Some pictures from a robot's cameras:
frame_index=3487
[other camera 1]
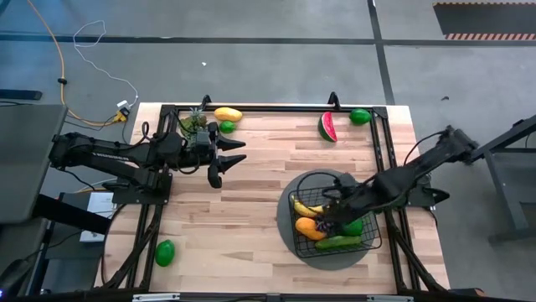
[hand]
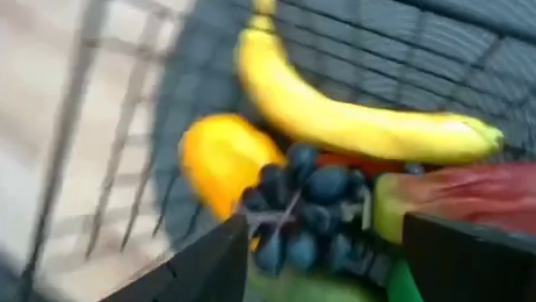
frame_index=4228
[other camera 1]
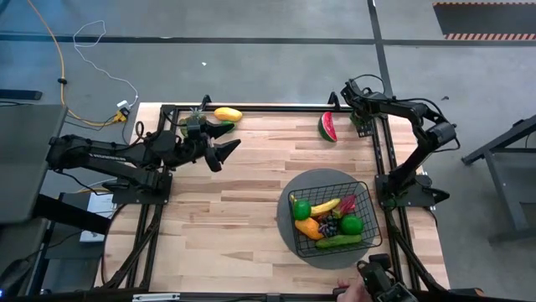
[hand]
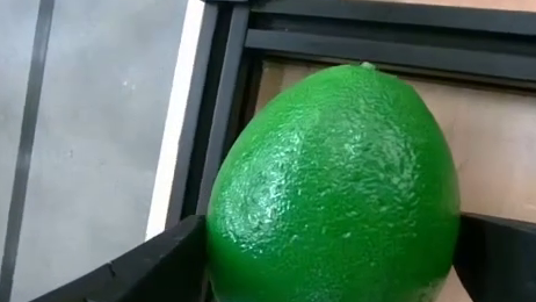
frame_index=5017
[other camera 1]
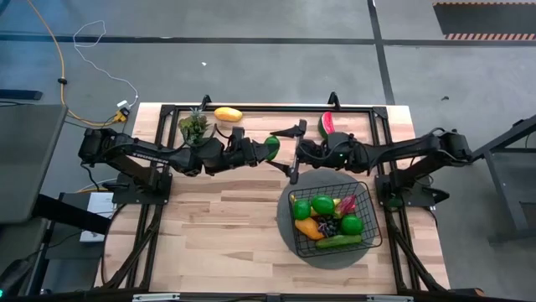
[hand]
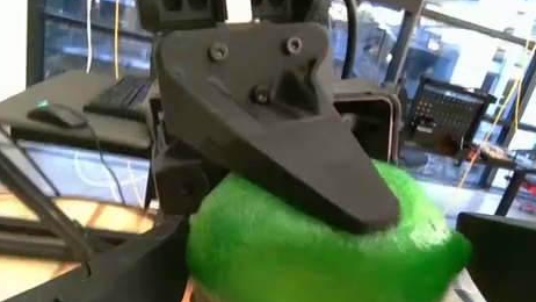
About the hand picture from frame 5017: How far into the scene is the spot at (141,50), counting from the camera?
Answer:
133 inches.
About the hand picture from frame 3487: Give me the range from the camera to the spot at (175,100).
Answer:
12 inches.
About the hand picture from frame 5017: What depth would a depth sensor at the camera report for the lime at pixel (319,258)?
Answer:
3 inches.
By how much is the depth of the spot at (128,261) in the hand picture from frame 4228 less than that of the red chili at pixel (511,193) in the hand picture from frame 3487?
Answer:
4 inches.
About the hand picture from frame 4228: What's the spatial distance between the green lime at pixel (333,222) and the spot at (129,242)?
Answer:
5 inches.
